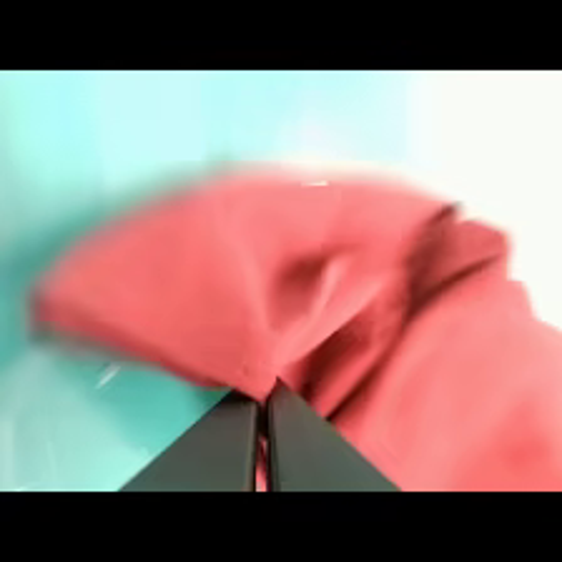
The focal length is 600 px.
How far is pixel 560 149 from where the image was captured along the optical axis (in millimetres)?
402

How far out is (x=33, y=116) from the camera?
0.21 meters

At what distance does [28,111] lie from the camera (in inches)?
8.26

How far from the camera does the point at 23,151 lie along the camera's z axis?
8.23 inches

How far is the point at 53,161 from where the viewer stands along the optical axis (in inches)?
8.46

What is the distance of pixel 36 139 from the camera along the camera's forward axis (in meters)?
0.21
